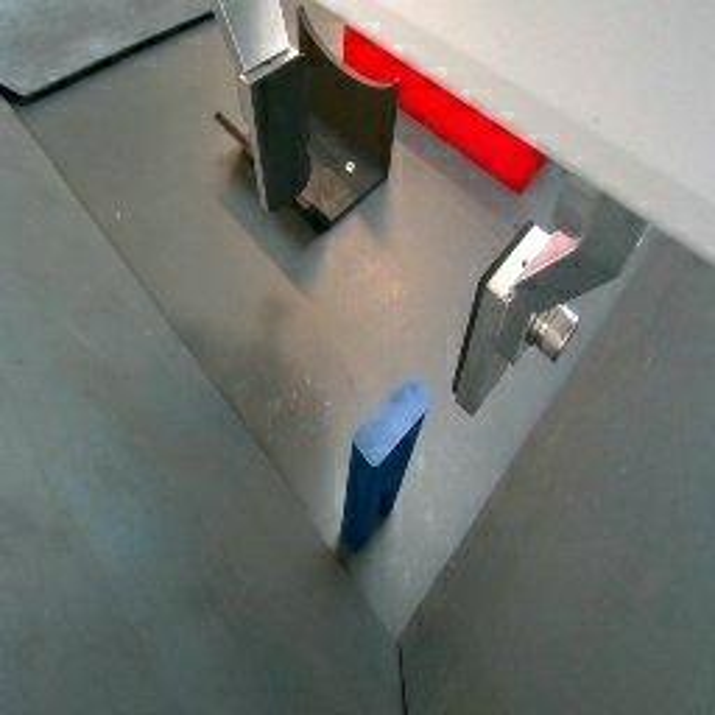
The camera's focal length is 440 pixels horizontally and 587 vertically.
Do you think the board at pixel column 448, row 115 or the surface at column 90, row 478 is closer to the camera?
a: the surface at column 90, row 478 b: the board at pixel column 448, row 115
a
Do you think the surface at column 46, row 492 or the fixture at pixel column 325, row 149 is closer to the camera?
a: the surface at column 46, row 492 b: the fixture at pixel column 325, row 149
a
Do you think the surface at column 216, row 448 or the surface at column 224, row 400 is closer to the camera?
a: the surface at column 224, row 400 b: the surface at column 216, row 448
b
Do you think the surface at column 222, row 196 or the surface at column 495, row 627 is closer to the camera?
a: the surface at column 222, row 196 b: the surface at column 495, row 627
b
Camera-to-surface at column 32, row 663 range?
a: 13.4 centimetres b: 7.8 centimetres
a
